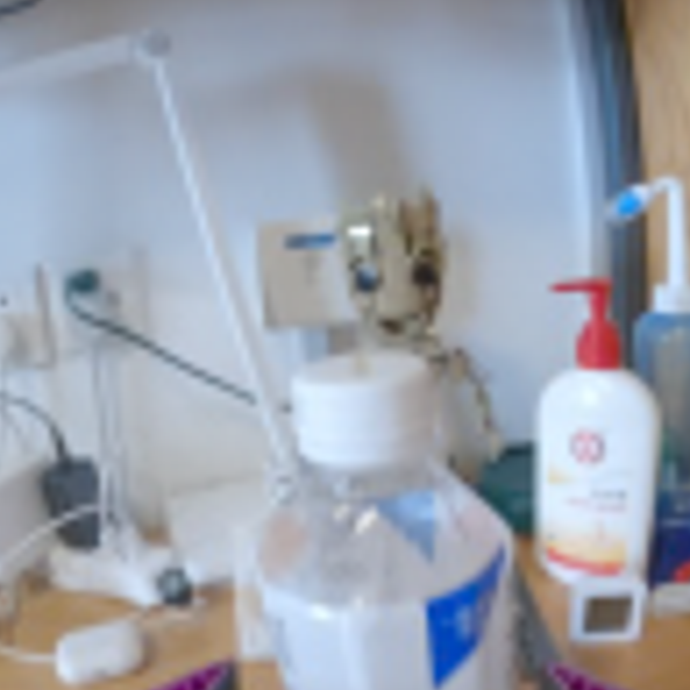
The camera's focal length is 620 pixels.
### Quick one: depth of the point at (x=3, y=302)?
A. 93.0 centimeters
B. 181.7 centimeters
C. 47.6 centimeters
C. 47.6 centimeters

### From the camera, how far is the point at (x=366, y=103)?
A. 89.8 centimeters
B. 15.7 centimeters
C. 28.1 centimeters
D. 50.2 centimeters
D. 50.2 centimeters

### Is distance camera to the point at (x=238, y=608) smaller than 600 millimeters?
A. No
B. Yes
B. Yes

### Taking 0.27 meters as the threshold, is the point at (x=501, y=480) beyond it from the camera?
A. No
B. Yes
B. Yes

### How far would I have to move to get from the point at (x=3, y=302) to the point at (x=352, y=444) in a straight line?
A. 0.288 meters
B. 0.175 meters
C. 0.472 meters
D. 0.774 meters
C. 0.472 meters

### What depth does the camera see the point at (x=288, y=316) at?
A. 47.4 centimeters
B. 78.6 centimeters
A. 47.4 centimeters

